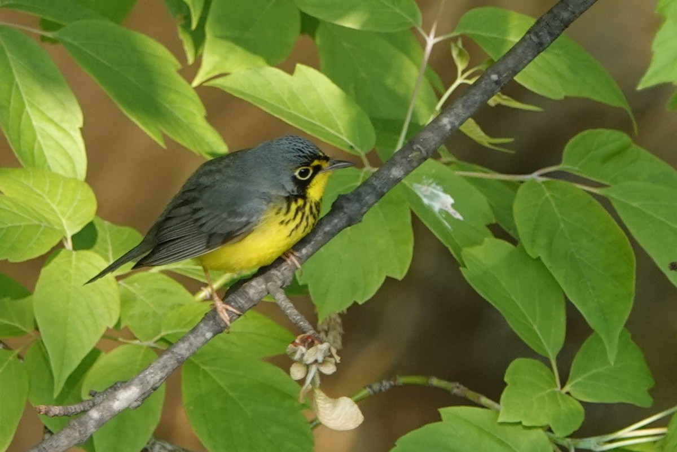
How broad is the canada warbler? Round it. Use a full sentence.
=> The real width of the canada warbler is roughly 5 cm.
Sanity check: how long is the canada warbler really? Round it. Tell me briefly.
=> Lengthwise, the canada warbler comes in at around 13 cm.
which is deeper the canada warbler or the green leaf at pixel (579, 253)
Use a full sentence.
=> Of the canada warbler and the green leaf at pixel (579, 253), the more remote from the camera is the canada warbler.
